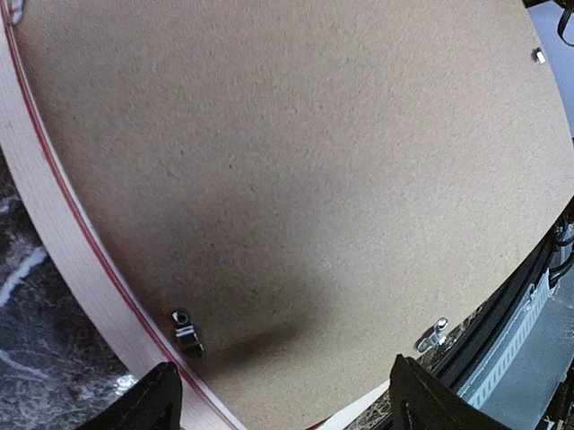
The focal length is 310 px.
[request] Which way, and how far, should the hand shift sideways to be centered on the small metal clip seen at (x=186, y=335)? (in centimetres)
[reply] Approximately 4.1 centimetres to the left.
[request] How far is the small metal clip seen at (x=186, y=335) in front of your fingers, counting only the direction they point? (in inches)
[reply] 1.0 inches forward.
